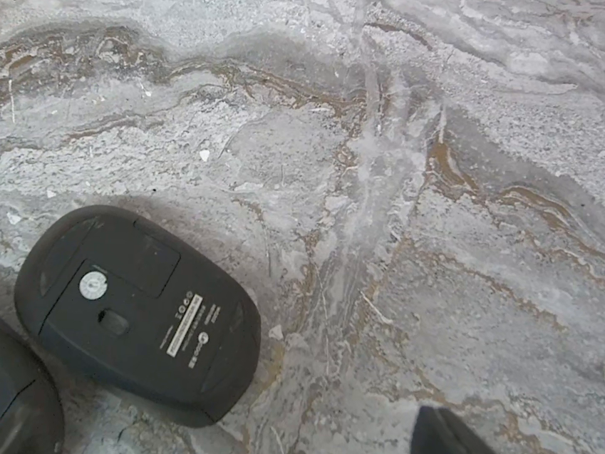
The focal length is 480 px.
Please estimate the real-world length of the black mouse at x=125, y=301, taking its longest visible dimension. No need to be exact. About 10 centimetres.
